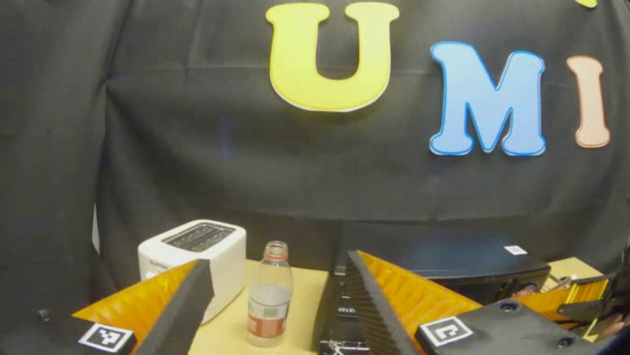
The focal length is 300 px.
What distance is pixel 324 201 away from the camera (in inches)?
28.93

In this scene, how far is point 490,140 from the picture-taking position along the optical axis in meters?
0.670

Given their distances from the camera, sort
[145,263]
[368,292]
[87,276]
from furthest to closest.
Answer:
[87,276] → [145,263] → [368,292]

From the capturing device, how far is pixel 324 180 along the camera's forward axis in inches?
28.53

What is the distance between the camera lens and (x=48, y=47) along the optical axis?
45.4 cm

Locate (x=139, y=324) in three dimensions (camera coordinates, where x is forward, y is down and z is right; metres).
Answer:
(0.081, 0.063, -0.058)

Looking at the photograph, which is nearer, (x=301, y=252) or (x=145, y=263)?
(x=145, y=263)

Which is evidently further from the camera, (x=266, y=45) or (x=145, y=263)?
(x=266, y=45)

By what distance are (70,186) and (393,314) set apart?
2.672 ft

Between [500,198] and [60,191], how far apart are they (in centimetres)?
113.9

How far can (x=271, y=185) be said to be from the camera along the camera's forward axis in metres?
0.735

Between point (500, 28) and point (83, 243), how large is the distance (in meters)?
1.357

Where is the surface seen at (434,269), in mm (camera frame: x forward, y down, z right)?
(383, 153, 171)

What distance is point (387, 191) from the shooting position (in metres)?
0.720

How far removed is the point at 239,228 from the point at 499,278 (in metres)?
0.500

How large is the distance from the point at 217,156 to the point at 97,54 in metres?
0.489

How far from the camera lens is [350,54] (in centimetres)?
68.9

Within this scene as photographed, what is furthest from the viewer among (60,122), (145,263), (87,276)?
(87,276)

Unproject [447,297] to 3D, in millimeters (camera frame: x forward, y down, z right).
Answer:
(103, 56, 54)

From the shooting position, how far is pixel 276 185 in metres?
0.734

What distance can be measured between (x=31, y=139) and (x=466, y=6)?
1.212 meters

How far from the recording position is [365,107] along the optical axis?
0.685 metres
